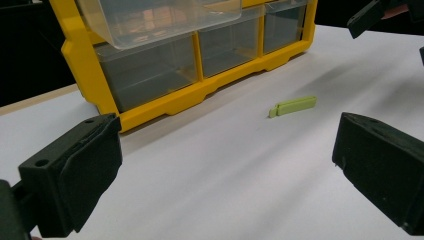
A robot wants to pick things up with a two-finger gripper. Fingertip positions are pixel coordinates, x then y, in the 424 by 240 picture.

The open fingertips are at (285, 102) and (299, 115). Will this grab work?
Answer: Yes

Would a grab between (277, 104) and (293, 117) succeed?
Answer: Yes

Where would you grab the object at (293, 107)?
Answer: [[291, 96], [298, 120]]

